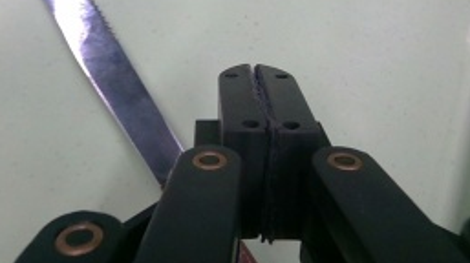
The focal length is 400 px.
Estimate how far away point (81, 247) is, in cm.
5.7
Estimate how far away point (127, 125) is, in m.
0.139
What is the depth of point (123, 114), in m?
0.140
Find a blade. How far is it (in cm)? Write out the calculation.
Location: (99, 55)
Edge pixels: (80, 63), (118, 40)
Apparent size = √((118 − 80)² + (63 − 40)²) = 44 px
True size ≈ 1.6 cm
Depth = focal length × true size ÷ apparent size = 400 × 1.6 ÷ 44 = 14.5 cm
